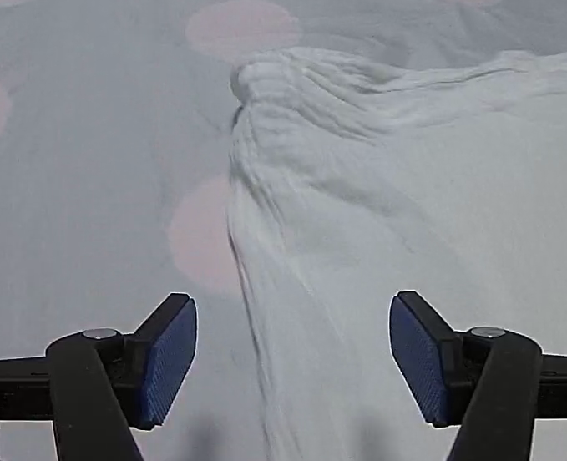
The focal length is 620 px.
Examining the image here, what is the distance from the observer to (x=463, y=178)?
0.308 meters

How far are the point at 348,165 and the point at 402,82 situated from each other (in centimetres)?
7.9

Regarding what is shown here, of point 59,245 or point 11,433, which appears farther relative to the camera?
point 59,245

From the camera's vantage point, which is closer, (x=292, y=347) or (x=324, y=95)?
(x=292, y=347)

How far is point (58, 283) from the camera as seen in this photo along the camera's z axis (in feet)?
0.832

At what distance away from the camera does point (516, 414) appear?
79 mm

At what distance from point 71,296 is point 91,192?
57 millimetres

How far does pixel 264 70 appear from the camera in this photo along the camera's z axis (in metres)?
0.283

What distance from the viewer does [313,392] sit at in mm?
235

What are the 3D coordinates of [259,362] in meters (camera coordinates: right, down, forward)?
(-0.010, 0.052, 0.241)

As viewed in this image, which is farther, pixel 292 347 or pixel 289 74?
pixel 289 74

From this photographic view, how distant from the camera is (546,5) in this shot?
0.425m

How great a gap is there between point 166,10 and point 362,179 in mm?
178

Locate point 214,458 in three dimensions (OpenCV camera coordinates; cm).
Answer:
(-2.5, 8.3, 21.6)

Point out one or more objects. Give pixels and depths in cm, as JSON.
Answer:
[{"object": "white garment", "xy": [545, 186], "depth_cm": 31.0}]

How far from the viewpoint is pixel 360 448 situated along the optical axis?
22.2 cm

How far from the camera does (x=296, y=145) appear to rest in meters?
0.292

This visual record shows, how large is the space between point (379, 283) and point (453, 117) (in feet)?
0.402
